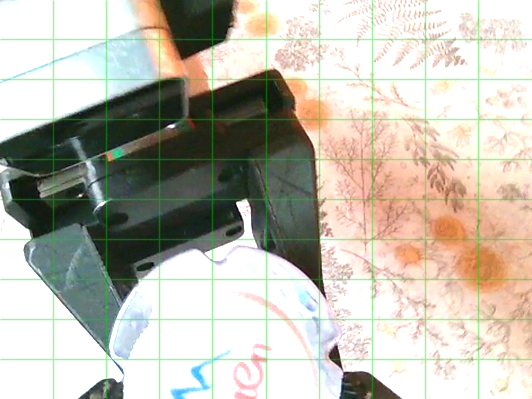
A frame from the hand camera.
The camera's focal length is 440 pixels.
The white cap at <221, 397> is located 28 millimeters from the end effector's fingertips.
